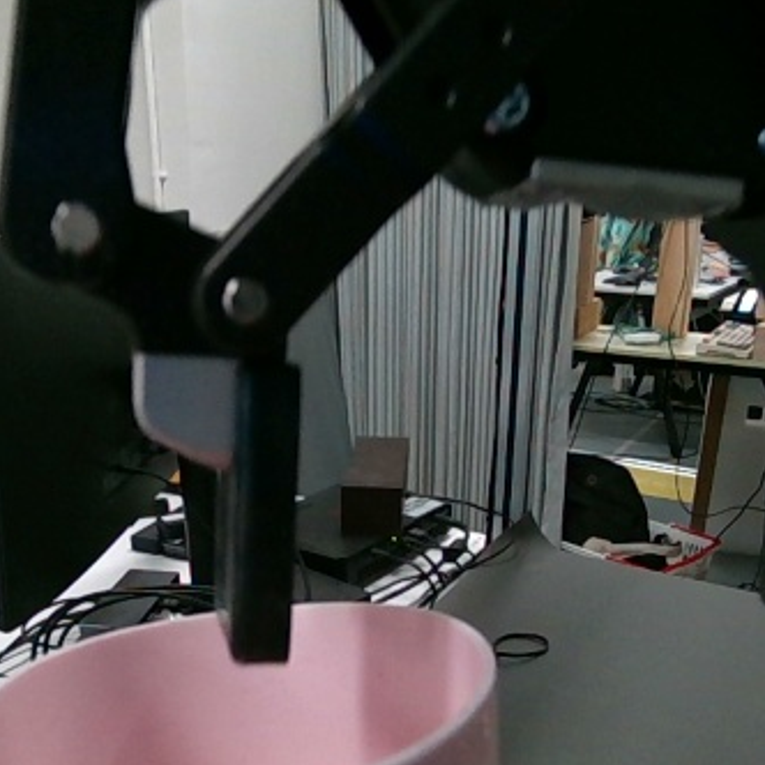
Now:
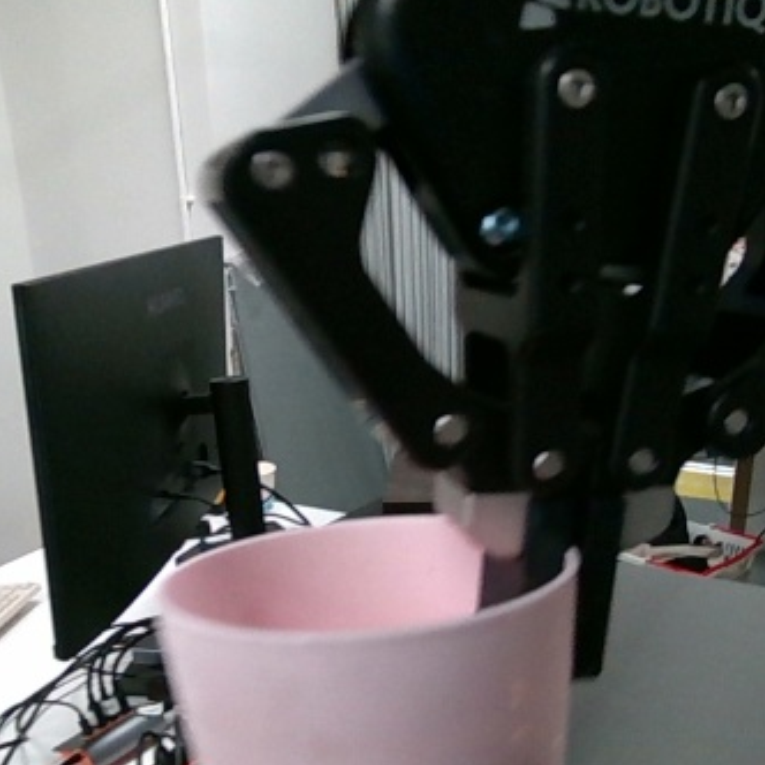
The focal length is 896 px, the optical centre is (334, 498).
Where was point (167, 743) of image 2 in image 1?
hidden
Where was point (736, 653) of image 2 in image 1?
[684, 648]
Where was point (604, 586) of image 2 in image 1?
moved
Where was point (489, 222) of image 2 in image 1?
moved
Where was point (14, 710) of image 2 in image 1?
out of view
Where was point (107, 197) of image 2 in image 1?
hidden
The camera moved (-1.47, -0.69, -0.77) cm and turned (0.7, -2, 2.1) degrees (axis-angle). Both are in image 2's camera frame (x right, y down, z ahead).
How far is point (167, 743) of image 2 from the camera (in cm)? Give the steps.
Match in image 1: hidden, so can't triangulate
Depth by eye ~ 86.1 cm
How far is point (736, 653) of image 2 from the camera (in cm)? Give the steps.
Match in image 1: (684, 648)
Lens distortion: small
With the camera's turn undone = (684, 648) rotated by (-0.7, 2, -2.1) degrees = (727, 648)
Disparity in x = 727 - 736 = -9 px, too small to triangulate
Depth by eye ~ 98.1 cm
